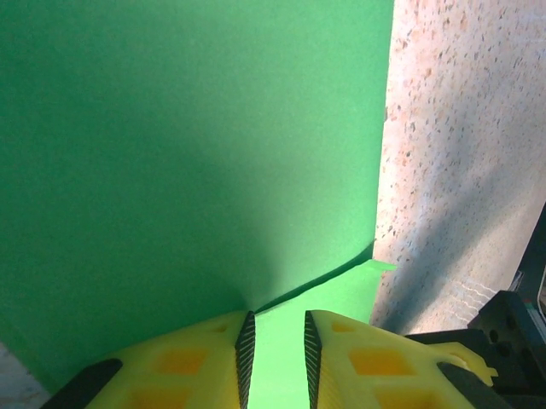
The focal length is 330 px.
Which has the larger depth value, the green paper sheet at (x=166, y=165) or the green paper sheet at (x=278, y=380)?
The green paper sheet at (x=278, y=380).
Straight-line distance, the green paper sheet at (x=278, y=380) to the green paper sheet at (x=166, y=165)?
9.1 cm.
